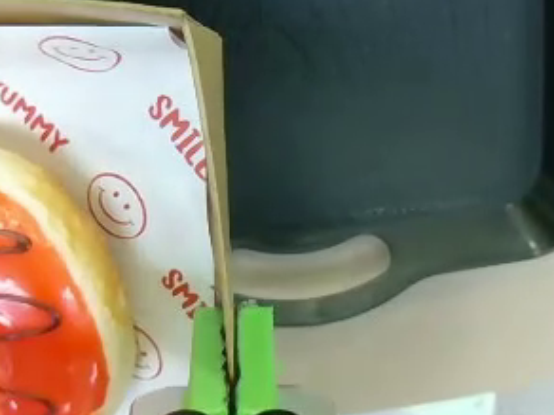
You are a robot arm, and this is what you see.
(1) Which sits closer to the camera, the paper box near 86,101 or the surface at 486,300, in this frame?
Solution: the paper box near 86,101
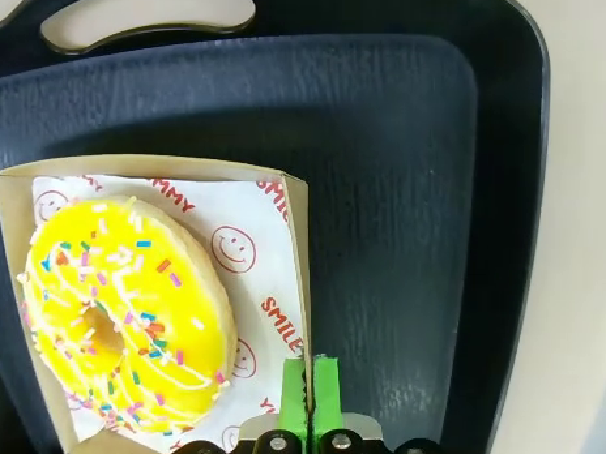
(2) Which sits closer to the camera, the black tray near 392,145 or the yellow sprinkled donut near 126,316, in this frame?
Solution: the yellow sprinkled donut
